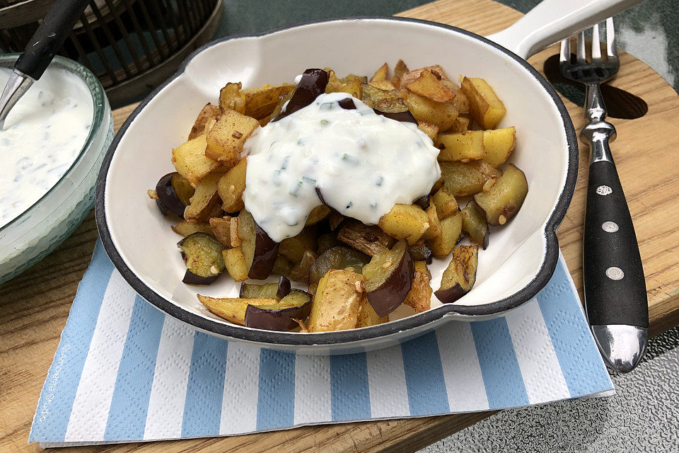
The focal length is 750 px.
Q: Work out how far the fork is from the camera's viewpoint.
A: 0.377 metres
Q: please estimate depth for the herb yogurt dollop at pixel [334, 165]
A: 0.353 metres
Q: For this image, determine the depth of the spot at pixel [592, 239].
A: 0.374 metres
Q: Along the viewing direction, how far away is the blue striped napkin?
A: 0.347 metres
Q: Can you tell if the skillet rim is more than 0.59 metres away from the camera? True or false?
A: False
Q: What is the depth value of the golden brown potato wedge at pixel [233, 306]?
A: 0.341 metres
